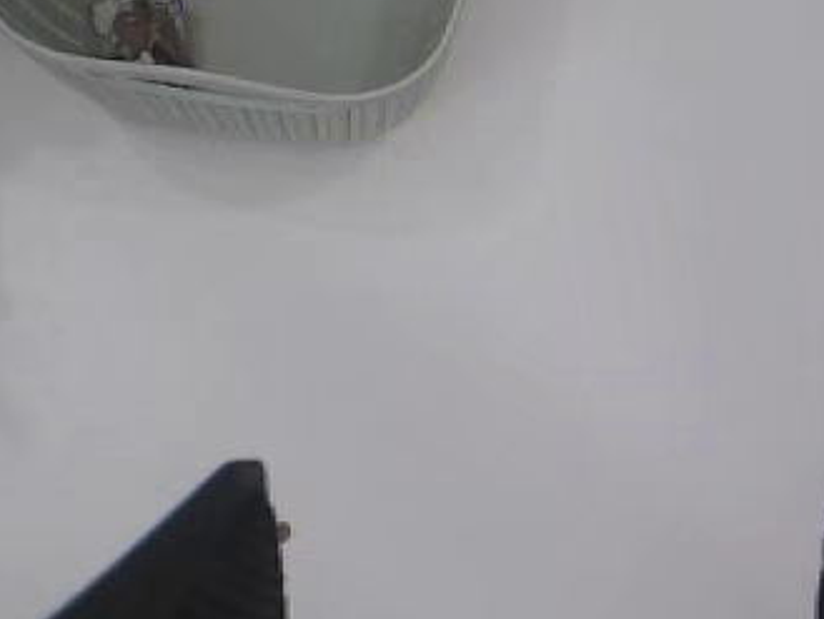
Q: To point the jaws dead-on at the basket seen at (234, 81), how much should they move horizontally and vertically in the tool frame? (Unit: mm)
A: 90 mm left, then 38 mm down
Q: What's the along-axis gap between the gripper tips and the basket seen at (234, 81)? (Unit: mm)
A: 258 mm
